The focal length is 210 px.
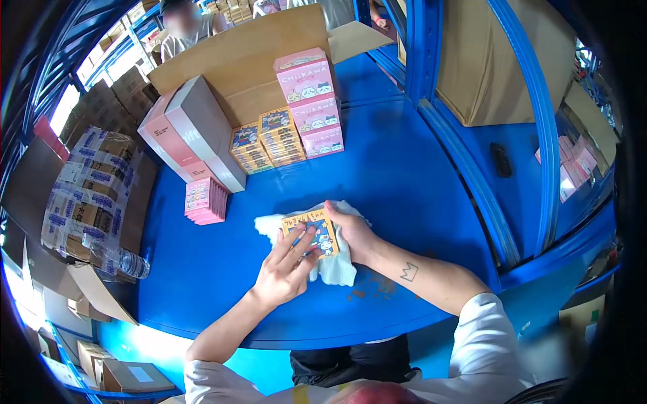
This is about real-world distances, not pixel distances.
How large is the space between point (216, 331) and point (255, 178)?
37.2 cm

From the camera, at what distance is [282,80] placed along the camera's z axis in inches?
12.62

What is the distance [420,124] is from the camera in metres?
0.515

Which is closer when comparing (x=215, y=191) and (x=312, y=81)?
(x=312, y=81)

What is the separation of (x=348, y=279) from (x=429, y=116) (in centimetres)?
51.4

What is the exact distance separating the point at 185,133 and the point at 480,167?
25.93 inches

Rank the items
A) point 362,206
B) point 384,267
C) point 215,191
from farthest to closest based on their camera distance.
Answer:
point 215,191 > point 362,206 > point 384,267

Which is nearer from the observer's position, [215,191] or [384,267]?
[384,267]

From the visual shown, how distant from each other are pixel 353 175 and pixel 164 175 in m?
0.650

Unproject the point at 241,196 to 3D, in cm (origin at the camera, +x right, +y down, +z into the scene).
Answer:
(-17.9, 1.5, 49.5)

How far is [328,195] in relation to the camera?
1.444ft

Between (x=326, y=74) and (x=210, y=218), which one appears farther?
(x=210, y=218)

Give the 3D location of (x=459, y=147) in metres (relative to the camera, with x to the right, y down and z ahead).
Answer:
(0.386, -0.113, 0.437)

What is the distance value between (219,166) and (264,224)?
0.548ft

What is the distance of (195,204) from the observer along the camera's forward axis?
0.406 metres

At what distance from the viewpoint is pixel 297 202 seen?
0.445m

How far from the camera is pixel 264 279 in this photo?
0.981 ft

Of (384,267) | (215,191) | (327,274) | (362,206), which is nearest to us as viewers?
(384,267)

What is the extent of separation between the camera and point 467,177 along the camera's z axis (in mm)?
391

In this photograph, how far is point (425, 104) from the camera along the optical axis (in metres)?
0.551

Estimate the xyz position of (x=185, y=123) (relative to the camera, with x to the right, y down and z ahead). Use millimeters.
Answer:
(-225, -118, 302)

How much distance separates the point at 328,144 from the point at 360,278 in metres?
0.301

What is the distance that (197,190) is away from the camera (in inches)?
16.48
